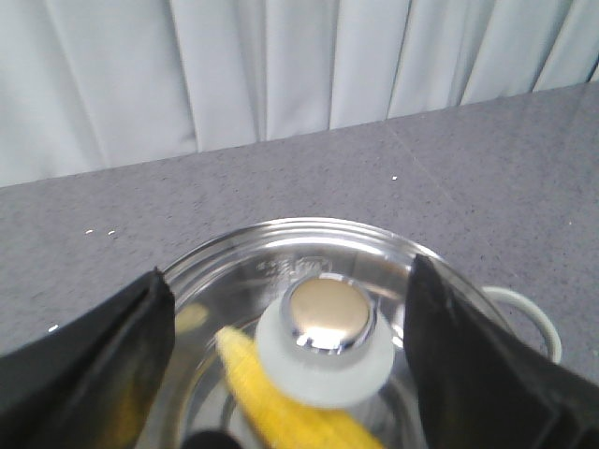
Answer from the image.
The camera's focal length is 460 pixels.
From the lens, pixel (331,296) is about 0.219 meters away.
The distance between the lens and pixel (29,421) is 0.062 meters.
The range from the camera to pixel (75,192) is 0.550 meters.
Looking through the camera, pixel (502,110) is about 0.711 meters away.
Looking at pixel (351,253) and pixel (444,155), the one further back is pixel (444,155).
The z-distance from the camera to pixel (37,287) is 0.450 meters.
